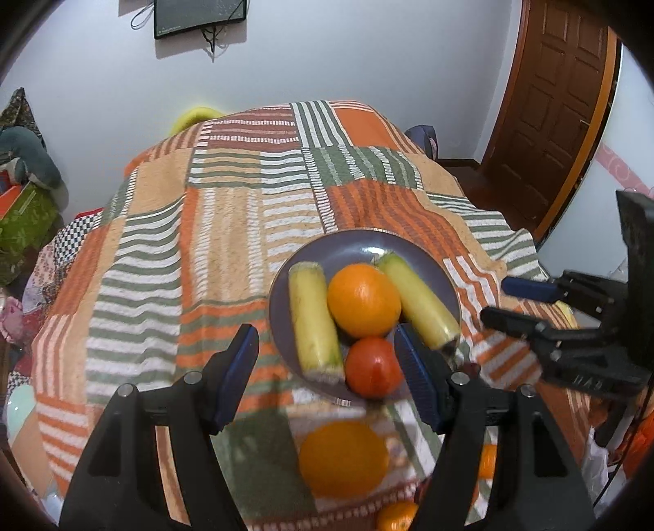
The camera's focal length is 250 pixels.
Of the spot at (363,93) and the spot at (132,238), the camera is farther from the spot at (363,93).
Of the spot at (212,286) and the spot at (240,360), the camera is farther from the spot at (212,286).
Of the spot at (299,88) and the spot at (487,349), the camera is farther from the spot at (299,88).
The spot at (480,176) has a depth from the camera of 1.80 metres.
